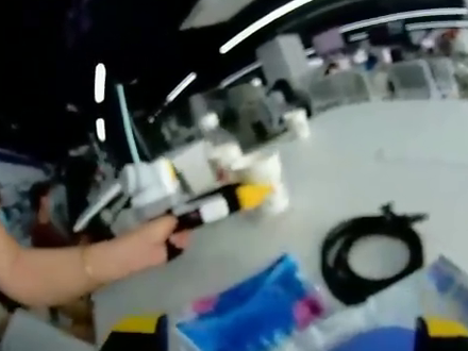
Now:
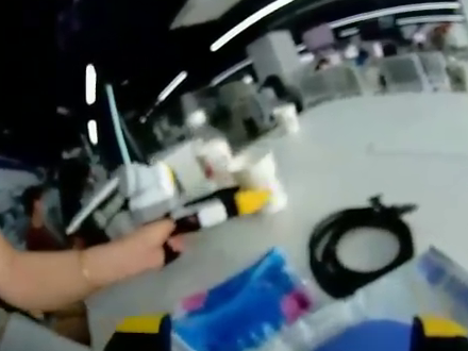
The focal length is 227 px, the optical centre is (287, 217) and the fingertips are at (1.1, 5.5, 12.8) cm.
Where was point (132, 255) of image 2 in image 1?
[135, 252]
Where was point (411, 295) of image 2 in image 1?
[420, 302]
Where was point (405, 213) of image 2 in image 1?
[416, 222]
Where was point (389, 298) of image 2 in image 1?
[400, 305]
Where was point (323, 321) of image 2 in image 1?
[335, 327]
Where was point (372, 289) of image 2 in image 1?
[383, 297]
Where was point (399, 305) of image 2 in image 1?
[409, 313]
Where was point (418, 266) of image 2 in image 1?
[428, 274]
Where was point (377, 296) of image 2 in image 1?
[388, 303]
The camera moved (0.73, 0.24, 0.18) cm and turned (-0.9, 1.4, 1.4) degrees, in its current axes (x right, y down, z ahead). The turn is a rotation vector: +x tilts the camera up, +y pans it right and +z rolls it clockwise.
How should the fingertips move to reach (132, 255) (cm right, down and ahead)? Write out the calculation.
Match in image 1: (135, 252)
Lens distortion: too large to triangulate
Depth by eye: about 22.8 cm
Right of the camera: about -19.0 cm
Down from the camera: about 4.7 cm
From the fingertips = (right, down, depth) - fingertips = (-19.0, 4.7, 22.8) - (1.1, 5.5, 12.8) = (-20.1, -0.8, 10.0) cm
If I closed now, would that point be between the fingertips? no
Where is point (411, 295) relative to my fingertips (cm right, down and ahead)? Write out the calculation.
Match in image 1: (420, 302)
Lens distortion: too large to triangulate
Depth by eye: about 14.4 cm
Right of the camera: about 9.3 cm
Down from the camera: about 5.8 cm
From the fingertips = (right, down, depth) - fingertips = (9.3, 5.8, 14.4) - (1.1, 5.5, 12.8) = (8.2, 0.3, 1.6) cm
If I closed now, would that point be between the fingertips? no
